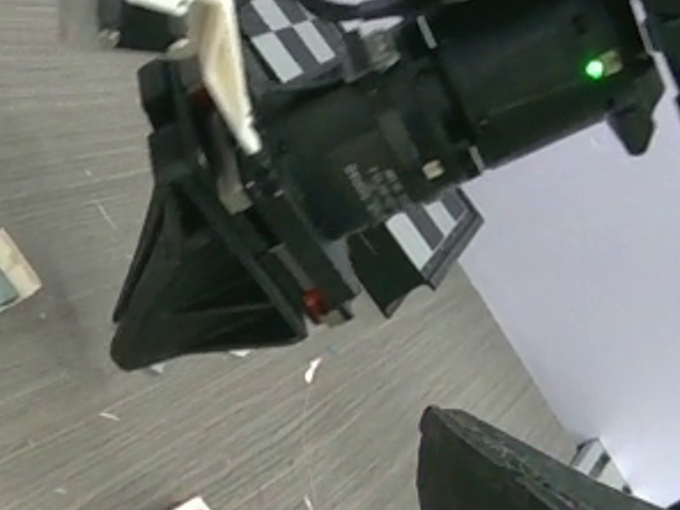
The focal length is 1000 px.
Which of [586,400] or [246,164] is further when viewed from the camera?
[586,400]

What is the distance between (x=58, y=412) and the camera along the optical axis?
0.381 metres

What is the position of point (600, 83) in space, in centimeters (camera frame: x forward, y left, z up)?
(31.7, -7.4, 5.0)

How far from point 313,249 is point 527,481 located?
0.706ft

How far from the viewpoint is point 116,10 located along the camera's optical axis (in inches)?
10.40

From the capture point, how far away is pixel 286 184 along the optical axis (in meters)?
0.307

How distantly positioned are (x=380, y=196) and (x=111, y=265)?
0.584 feet

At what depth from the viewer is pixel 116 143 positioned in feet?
1.691

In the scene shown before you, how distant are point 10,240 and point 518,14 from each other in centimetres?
22.5

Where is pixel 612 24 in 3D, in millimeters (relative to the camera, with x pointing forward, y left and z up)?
(311, -76, 66)

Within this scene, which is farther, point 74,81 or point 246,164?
point 74,81

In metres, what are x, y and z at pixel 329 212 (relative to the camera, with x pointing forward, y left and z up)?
(0.329, 0.005, 0.014)

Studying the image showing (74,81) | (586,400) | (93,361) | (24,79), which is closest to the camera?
(93,361)

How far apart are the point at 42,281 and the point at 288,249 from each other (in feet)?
0.466

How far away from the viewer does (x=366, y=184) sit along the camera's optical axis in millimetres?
324

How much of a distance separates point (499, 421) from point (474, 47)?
1.435ft

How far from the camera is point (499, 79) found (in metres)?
0.313

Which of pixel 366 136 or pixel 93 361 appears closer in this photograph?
pixel 366 136

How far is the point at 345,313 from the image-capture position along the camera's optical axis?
0.359 m

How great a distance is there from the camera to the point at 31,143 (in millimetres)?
458

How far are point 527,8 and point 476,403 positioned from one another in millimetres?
423

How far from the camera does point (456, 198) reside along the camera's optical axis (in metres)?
0.759

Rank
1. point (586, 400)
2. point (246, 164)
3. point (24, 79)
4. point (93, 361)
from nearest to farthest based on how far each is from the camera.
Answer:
1. point (246, 164)
2. point (93, 361)
3. point (24, 79)
4. point (586, 400)
